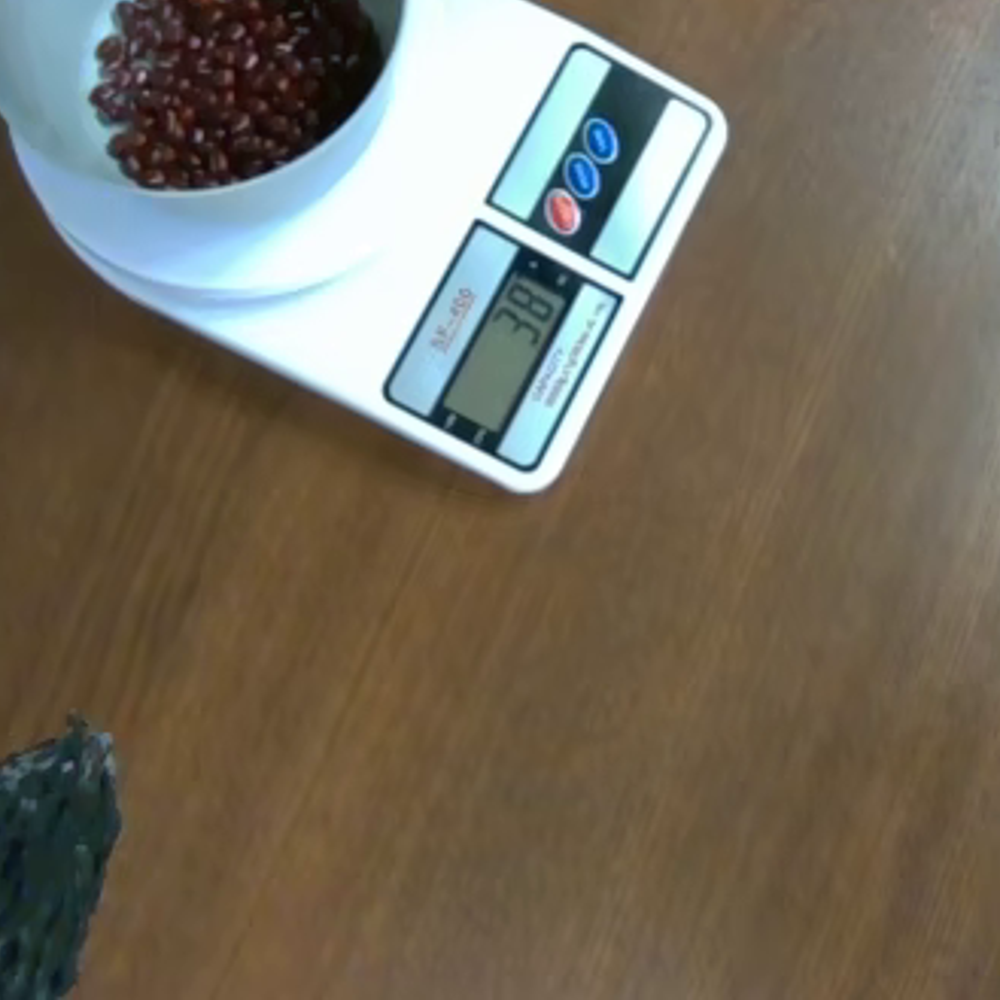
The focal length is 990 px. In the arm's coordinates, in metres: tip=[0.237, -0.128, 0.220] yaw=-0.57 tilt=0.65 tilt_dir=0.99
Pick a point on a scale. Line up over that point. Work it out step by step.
Scale: pixel (439, 299)
Going straight down, the gripper lands at: (581, 691)
Gap right in the image: about -0.048 m
Gap up in the image: about 0.125 m
Image right, in the arm's axes = (cos(yaw), sin(yaw)) = (cos(-0.57), sin(-0.57)) = (0.842, -0.540)
Image up, in the arm's axes = (-sin(yaw), cos(yaw)) = (0.540, 0.842)
Move = gap right * image right + gap up * image up = -0.048 * (0.842, -0.540) + 0.125 * (0.540, 0.842) = (0.027, 0.131) m
New position = tip + move = (0.237, -0.128) + (0.027, 0.131) = (0.264, 0.003) m
Distance to move = sqrt(0.027^2 + 0.131^2) = 0.134 m
Lined up before the move (within 0.02 m)? 0.134 >= 0.02, so no
